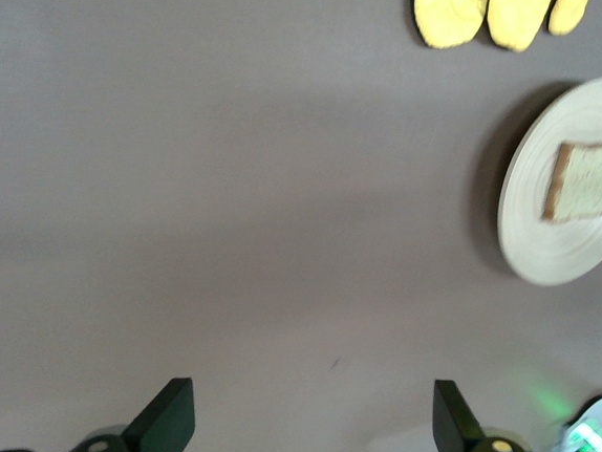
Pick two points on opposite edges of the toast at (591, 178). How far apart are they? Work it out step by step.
Physical size ≈ 10.8 cm
Opposite edges: (582, 218), (600, 145)
Size in the image = √((600 − 582)² + (218 − 145)²) = 75 px
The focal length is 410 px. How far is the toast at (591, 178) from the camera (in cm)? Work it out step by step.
Distance from the camera = focal length × physical size ÷ size in the image = 410 × 10.8 ÷ 75 = 59.0 cm
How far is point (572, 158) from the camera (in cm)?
56.6
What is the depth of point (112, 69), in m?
0.35
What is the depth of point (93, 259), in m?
0.40
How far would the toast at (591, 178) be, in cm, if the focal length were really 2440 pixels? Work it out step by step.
Distance from the camera = focal length × physical size ÷ size in the image = 2440 × 10.8 ÷ 75 = 351.4 cm
